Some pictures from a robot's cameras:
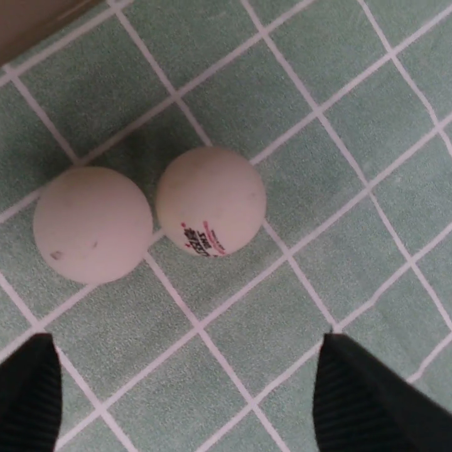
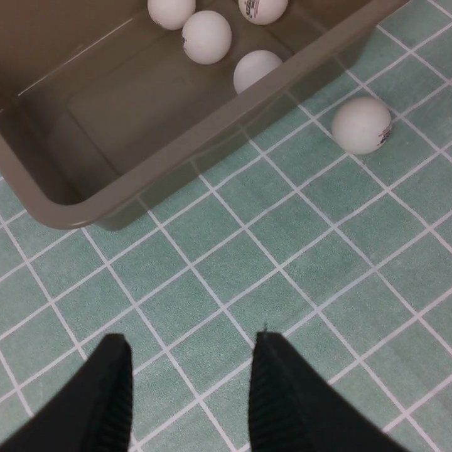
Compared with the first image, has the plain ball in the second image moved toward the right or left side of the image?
right
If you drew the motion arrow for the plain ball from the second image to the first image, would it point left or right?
left
